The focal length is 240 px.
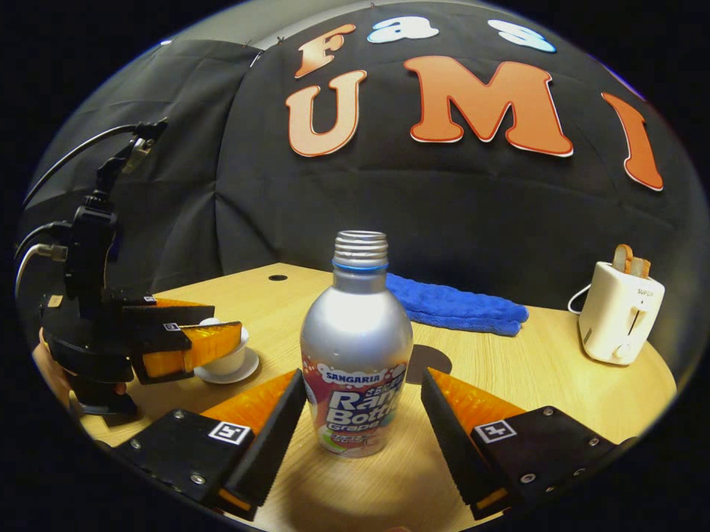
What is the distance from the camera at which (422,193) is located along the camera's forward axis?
503 mm

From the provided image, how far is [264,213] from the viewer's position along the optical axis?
78.9 centimetres

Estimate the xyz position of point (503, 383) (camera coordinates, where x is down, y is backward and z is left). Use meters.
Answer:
(0.182, -0.241, -0.202)

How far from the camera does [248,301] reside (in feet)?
1.660

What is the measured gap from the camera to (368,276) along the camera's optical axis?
112 millimetres

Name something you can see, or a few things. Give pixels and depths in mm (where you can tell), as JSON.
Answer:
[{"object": "white toaster", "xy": [617, 314]}, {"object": "table", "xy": [536, 369], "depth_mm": 254}, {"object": "bottle", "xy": [356, 355], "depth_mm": 103}]

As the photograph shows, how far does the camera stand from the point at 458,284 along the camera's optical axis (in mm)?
540

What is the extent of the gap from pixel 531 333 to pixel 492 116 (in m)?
0.510

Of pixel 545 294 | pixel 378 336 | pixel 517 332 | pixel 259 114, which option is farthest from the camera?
pixel 259 114

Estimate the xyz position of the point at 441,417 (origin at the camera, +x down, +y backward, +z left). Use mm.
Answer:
(88, -94, -44)

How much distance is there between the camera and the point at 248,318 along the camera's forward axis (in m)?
0.423

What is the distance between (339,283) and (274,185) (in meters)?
0.736

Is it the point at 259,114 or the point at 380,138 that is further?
the point at 259,114

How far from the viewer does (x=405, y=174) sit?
50.2cm

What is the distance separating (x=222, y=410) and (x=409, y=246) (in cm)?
54.2

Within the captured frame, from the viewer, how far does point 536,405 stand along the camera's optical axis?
182mm

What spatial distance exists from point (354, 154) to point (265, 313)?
476mm

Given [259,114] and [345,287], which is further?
[259,114]
